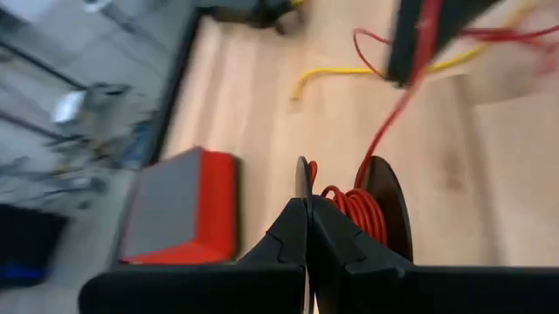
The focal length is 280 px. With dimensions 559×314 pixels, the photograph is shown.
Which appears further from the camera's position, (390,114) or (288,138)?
(288,138)

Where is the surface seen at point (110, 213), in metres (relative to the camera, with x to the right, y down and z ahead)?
(-1.076, 0.337, 1.764)

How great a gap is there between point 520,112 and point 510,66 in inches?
1.56

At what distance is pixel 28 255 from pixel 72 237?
0.247 metres

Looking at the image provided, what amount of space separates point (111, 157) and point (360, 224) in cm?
228.4

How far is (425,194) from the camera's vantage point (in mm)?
202

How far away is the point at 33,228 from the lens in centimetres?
182.0

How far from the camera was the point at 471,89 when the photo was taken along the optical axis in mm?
214

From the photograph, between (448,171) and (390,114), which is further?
(390,114)

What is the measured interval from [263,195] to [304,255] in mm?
215

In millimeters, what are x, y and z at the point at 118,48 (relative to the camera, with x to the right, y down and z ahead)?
(-1667, -1138, 2858)

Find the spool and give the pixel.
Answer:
[303, 173]

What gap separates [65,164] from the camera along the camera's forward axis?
2.371m

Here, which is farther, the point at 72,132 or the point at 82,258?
the point at 72,132

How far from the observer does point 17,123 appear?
218.7 cm

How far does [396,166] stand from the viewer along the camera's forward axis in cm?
22.0

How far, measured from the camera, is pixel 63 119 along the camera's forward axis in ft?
7.613

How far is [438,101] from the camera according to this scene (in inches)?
8.79
